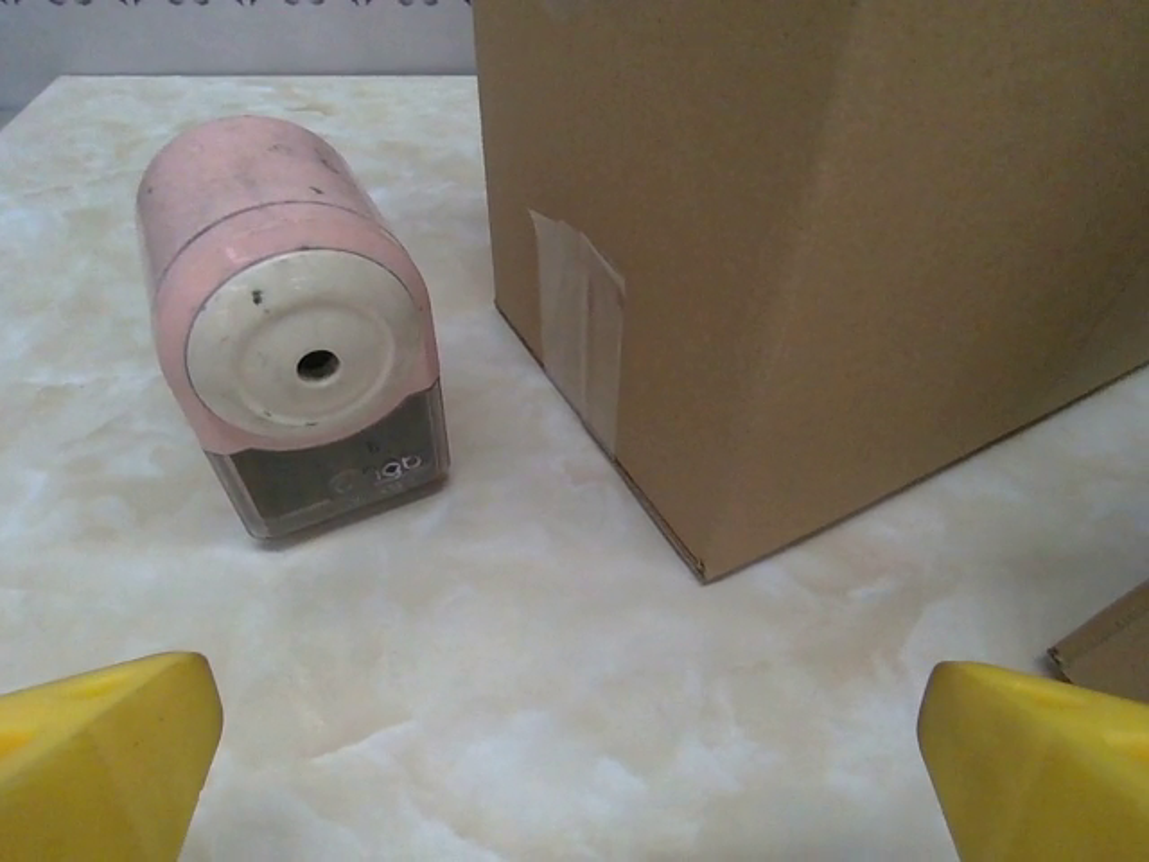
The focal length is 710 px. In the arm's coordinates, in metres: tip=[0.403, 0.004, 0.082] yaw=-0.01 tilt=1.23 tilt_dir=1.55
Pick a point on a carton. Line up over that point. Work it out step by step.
Carton: pixel (823, 243)
Spot straight below the gripper: (549, 843)
Offset right in the image ≈ 0.038 m
Offset up in the image ≈ 0.060 m
Image right, in the arm's axes = (cos(yaw), sin(yaw)) = (cos(-0.01), sin(-0.01)) = (1.000, -0.010)
Image up, in the arm's axes = (-sin(yaw), cos(yaw)) = (0.010, 1.000)
Move = offset right · image right + offset up · image up = 0.038 · (1.000, -0.010) + 0.060 · (0.010, 1.000) = (0.039, 0.060) m
New position = tip + move = (0.403, 0.004) + (0.039, 0.060) = (0.442, 0.064) m
Length of the move = √(0.039² + 0.060²) = 0.072 m
Lined up to begin with (within 0.02 m)? 0.072 ≥ 0.02, so no
